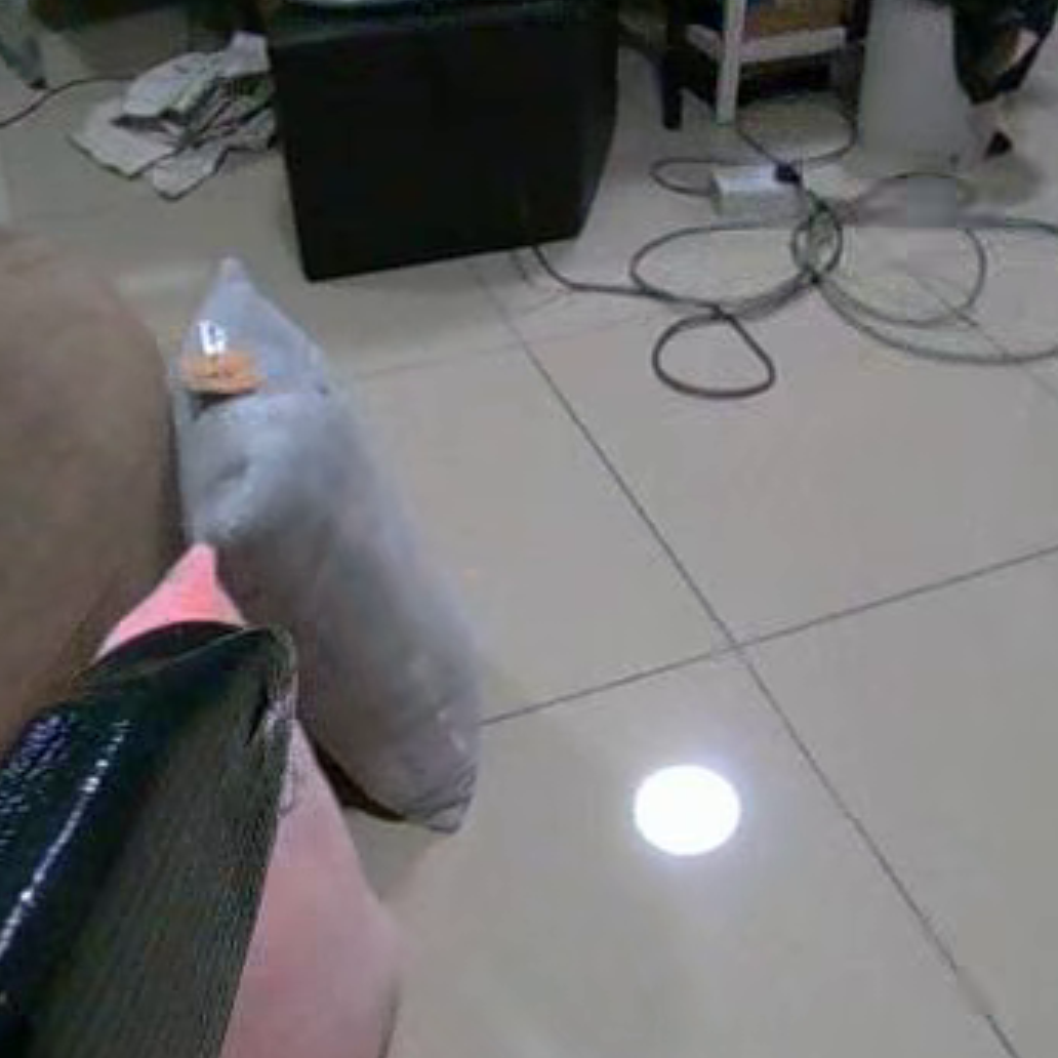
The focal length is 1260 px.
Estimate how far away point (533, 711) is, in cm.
105.6
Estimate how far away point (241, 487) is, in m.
0.719
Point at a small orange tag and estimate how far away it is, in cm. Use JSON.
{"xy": [213, 373], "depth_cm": 78.7}
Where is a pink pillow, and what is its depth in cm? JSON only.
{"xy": [315, 994], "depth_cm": 72.0}
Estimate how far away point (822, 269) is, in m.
1.626
